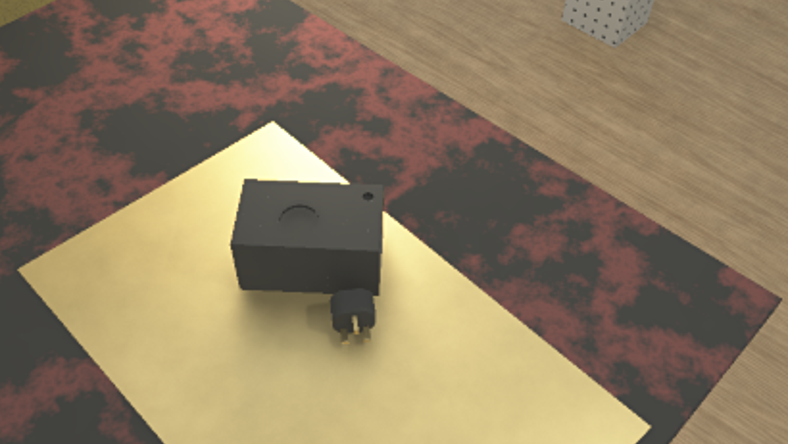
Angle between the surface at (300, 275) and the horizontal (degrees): 90 degrees
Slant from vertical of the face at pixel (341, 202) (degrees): 90 degrees
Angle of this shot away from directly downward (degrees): 41 degrees
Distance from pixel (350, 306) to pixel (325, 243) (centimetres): 6.5cm
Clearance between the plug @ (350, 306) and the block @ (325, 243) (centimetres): 1.7cm
